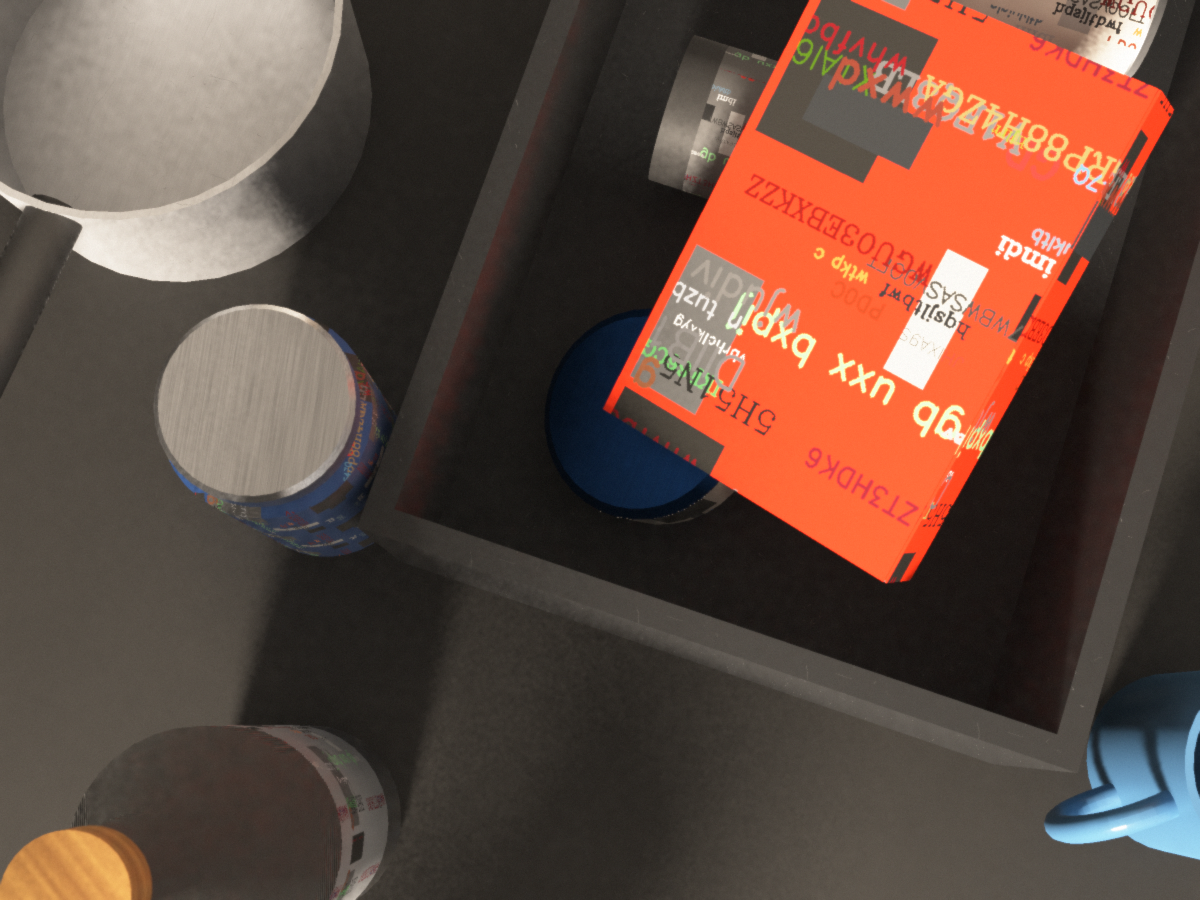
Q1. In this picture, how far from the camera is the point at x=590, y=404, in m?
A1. roughly 0.644 m

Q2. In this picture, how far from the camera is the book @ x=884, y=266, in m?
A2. roughly 0.561 m

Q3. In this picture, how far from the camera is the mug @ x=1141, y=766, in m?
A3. roughly 0.593 m

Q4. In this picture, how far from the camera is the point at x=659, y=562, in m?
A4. roughly 0.672 m

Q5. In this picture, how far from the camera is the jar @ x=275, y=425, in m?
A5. roughly 0.530 m

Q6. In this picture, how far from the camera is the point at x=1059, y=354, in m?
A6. roughly 0.687 m

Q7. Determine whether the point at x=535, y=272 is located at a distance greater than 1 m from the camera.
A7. no

